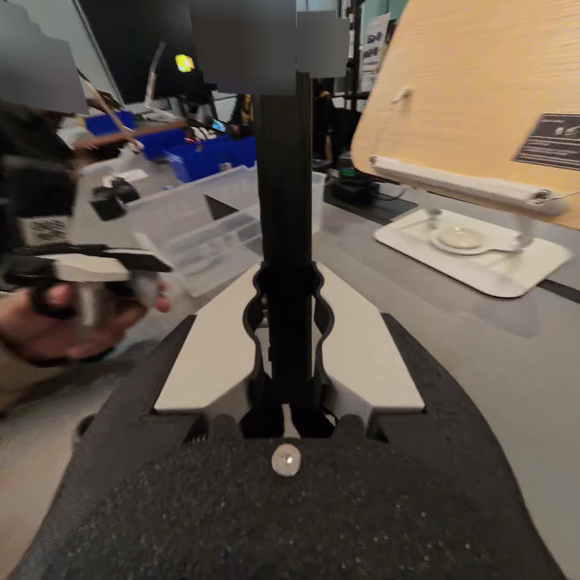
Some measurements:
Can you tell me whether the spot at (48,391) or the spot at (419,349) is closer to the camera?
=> The spot at (419,349).
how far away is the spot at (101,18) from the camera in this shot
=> 2.453 m.
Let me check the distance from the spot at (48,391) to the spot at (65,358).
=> 0.050 m.
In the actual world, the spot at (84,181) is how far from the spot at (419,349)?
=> 1.593 m.
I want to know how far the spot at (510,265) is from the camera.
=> 0.331 m.
